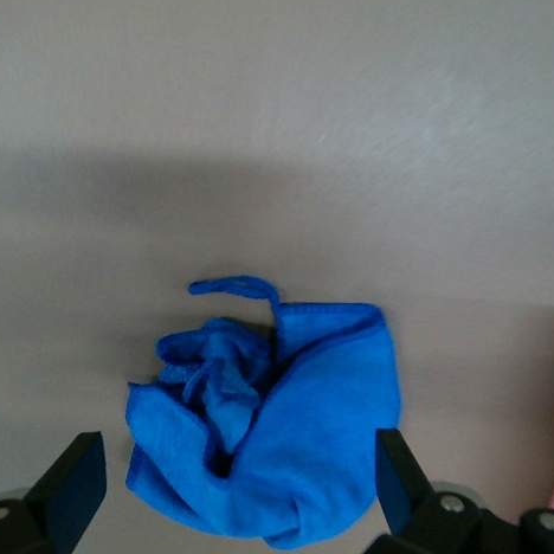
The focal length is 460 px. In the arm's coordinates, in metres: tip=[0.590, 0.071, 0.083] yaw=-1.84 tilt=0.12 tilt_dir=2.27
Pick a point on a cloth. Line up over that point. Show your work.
Cloth: at (252, 430)
Spot straight below the gripper: (259, 349)
Error right in the image ≈ -0.003 m
Error up in the image ≈ -0.036 m
Image right, in the arm's axes = (cos(yaw), sin(yaw)) = (cos(-1.84), sin(-1.84)) = (-0.266, -0.964)
Image up, in the arm's axes = (-sin(yaw), cos(yaw)) = (0.964, -0.266)
Move = error right × image right + error up × image up = -0.003 × (-0.266, -0.964) + (-0.036) × (0.964, -0.266) = (-0.034, 0.012) m
New position = tip + move = (0.590, 0.071) + (-0.034, 0.012) = (0.556, 0.083) m
Length of the move = √((-0.034)² + 0.012²) = 0.036 m
Already lined up (within 0.02 m)? 0.036 ≥ 0.02, so no
